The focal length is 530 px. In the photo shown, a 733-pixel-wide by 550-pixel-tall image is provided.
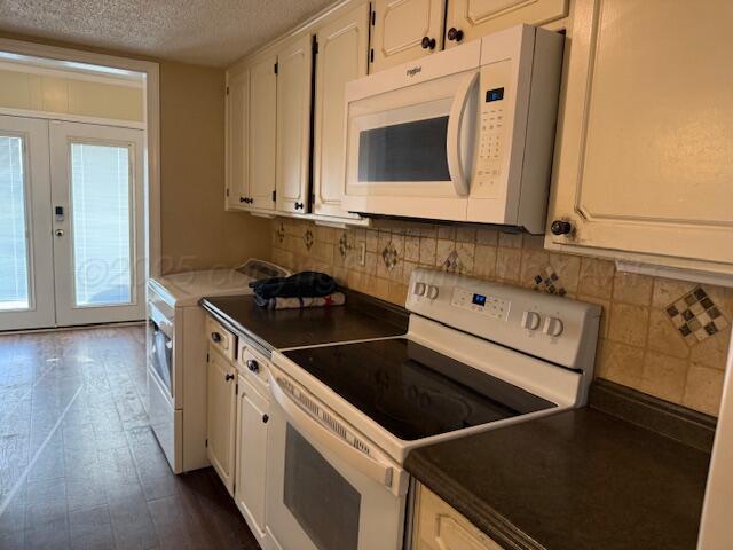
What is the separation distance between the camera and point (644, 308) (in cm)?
129

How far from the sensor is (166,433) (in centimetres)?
271

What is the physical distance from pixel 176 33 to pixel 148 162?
2.66 ft

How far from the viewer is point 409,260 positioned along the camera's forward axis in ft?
6.97

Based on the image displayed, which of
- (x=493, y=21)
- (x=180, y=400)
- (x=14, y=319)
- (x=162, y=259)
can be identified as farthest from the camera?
(x=14, y=319)

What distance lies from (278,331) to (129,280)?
3.88 meters

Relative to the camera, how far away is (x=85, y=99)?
4.80 m

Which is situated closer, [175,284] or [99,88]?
[175,284]

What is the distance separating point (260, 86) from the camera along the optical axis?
2.77 meters

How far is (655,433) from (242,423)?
149 centimetres

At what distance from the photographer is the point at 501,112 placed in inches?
47.2

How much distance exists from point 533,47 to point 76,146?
15.8 ft

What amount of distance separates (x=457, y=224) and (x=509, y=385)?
1.60 feet

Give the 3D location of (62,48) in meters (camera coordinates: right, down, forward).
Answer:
(-1.62, -1.20, 2.82)

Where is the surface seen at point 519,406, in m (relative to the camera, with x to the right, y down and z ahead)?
(0.40, 0.34, 1.38)

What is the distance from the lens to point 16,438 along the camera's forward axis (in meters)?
2.86

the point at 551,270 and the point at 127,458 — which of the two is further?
the point at 127,458

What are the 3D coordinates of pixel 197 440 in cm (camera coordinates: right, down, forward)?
(-84, 82, 262)

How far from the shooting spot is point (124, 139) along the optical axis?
501cm

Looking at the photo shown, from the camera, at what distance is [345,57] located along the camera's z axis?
1.99 meters

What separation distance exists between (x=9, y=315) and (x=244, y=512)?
381cm

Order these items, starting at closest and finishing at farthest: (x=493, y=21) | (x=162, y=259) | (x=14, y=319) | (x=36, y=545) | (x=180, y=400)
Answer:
(x=493, y=21)
(x=36, y=545)
(x=180, y=400)
(x=162, y=259)
(x=14, y=319)

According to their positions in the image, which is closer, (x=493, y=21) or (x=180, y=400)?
(x=493, y=21)
